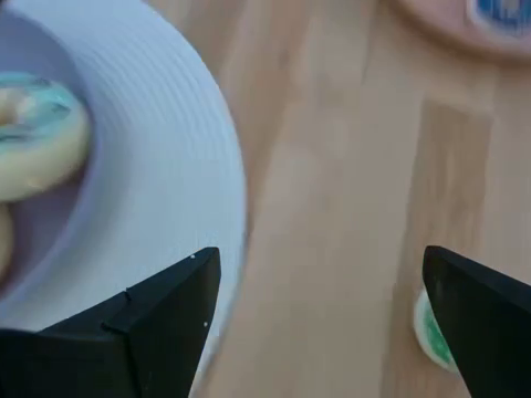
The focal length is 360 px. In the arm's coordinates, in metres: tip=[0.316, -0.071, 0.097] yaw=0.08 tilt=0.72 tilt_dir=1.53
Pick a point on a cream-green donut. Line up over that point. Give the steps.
Cream-green donut: at (10, 116)
Where the gripper would land: (293, 298)
Offset right in the picture: about -0.143 m
Offset up in the picture: about 0.080 m
Picture right, in the arm's axes = (cos(yaw), sin(yaw)) = (cos(0.08), sin(0.08)) = (0.997, 0.080)
Picture up, in the arm's axes = (-sin(yaw), cos(yaw)) = (-0.080, 0.997)
Move = offset right * picture right + offset up * picture up = -0.143 * (0.997, 0.080) + 0.080 * (-0.080, 0.997) = (-0.149, 0.068) m
Goal = tip + move = (0.316, -0.071) + (-0.149, 0.068) = (0.167, -0.003) m
Distance to move = sqrt((-0.149)^2 + 0.068^2) = 0.164 m
Lined up to begin with (within 0.02 m)? 0.164 >= 0.02, so no
